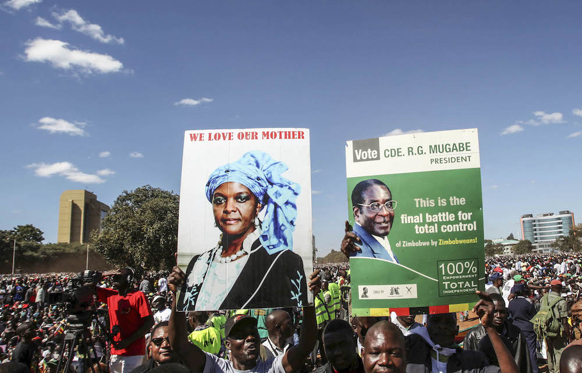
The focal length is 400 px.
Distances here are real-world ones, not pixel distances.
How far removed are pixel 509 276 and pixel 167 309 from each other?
16.4m

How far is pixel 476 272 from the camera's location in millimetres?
3412

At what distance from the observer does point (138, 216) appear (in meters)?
34.2

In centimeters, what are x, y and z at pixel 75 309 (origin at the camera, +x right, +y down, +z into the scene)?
(-250, 142, 461)

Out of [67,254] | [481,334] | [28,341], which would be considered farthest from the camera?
[67,254]

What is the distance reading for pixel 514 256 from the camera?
2729 inches

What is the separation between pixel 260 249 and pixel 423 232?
1.42 meters

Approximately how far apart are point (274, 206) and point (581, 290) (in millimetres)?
12801

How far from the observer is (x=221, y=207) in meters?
3.14

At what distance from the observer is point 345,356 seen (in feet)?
10.2

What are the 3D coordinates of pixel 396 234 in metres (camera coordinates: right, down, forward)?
(0.91, 0.41, 3.43)

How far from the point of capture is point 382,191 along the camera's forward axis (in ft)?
11.5

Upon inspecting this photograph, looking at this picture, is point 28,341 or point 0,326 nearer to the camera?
point 28,341

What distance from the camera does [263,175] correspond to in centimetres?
317

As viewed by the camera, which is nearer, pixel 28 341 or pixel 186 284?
pixel 186 284

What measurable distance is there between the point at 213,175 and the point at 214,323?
313 centimetres

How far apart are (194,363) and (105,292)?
2.79m

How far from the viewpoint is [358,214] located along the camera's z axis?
349cm

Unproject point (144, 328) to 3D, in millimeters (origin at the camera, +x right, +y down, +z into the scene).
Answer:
(-1838, 1780, 4973)

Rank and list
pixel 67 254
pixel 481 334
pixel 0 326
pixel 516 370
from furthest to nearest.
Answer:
pixel 67 254
pixel 0 326
pixel 481 334
pixel 516 370

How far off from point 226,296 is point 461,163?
228cm

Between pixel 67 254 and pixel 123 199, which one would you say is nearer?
pixel 123 199

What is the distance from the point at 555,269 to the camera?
27984 mm
